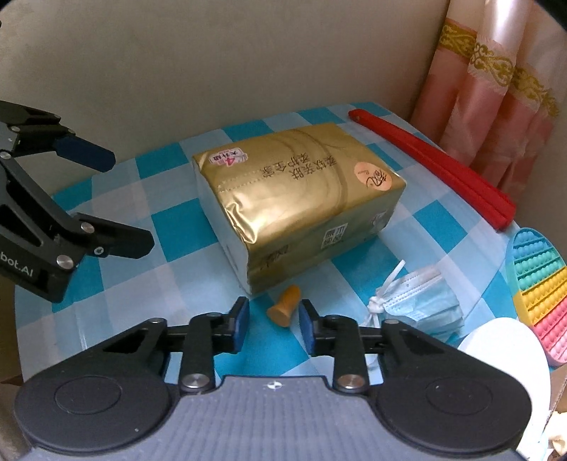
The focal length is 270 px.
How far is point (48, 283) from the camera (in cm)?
7.0
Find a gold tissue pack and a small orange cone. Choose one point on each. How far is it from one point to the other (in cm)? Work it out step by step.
Gold tissue pack: pixel (301, 199), depth: about 15.7 cm
Small orange cone: pixel (284, 307), depth: about 16.7 cm
Offset across the image: about 6.9 cm
Depth offset = 16.7 - 15.7 = 1.0 cm
Distance = sqrt(offset across the image^2 + depth offset^2) = sqrt(6.9^2 + 1.0^2) = 7.0 cm
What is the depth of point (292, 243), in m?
0.155
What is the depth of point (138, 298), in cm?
17.5
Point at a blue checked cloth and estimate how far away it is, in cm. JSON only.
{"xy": [170, 284], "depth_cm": 18.5}
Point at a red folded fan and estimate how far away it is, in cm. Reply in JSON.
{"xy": [432, 167], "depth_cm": 29.3}
